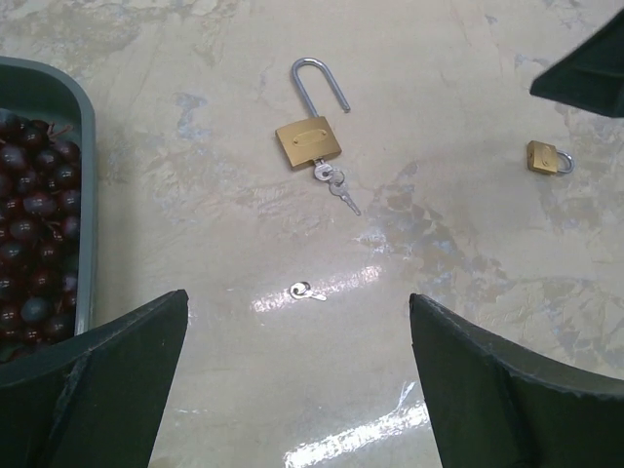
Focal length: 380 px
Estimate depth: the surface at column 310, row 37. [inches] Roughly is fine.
approx. 18 inches
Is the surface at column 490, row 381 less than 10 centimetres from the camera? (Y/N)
Y
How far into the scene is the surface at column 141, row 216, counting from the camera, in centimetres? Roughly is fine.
approx. 35 centimetres
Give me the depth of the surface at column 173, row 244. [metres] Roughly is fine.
approx. 0.35 metres
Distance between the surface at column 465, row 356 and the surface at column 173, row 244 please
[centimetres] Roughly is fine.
approx. 31 centimetres
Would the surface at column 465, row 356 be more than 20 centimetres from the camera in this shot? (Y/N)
N
